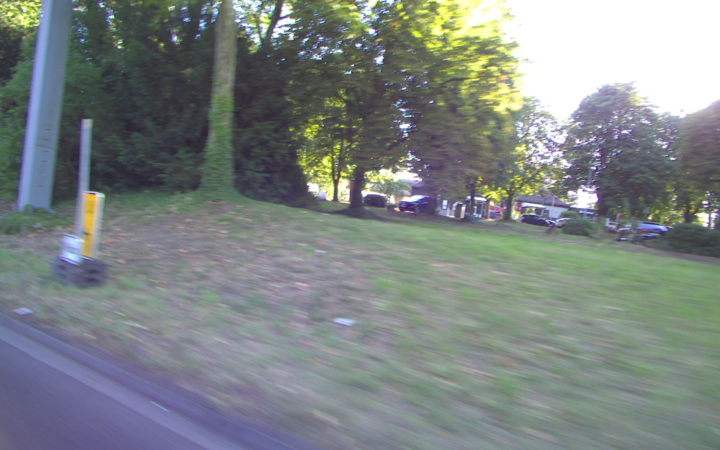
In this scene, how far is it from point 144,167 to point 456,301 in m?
9.89

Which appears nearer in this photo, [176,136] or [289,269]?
[289,269]

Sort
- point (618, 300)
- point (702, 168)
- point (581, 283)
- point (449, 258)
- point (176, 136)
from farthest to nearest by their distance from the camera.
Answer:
1. point (702, 168)
2. point (176, 136)
3. point (449, 258)
4. point (581, 283)
5. point (618, 300)

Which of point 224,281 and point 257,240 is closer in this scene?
point 224,281

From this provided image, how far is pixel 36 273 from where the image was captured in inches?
225

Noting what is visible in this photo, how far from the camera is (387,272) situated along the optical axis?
245 inches

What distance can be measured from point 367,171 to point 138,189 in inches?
325

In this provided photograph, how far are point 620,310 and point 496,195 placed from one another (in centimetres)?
4598

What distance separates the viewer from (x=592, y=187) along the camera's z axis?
1578 inches

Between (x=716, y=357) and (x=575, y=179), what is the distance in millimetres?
38957

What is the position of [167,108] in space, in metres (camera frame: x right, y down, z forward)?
(-5.72, -3.33, 11.95)

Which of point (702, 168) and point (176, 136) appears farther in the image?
point (702, 168)

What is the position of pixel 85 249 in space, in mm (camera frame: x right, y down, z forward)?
(-3896, 338, 5711)

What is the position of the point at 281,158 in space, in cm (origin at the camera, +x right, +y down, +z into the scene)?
(-270, -219, 1373)

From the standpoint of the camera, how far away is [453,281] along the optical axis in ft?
19.3

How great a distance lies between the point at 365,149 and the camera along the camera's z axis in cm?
1352

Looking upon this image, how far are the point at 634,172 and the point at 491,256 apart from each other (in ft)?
132

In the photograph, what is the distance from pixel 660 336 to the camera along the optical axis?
4.34 meters

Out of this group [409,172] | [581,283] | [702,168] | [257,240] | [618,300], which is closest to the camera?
[618,300]

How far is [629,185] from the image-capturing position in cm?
3599

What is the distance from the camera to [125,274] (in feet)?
20.0

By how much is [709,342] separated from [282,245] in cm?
634

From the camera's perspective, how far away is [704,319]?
4.70 m
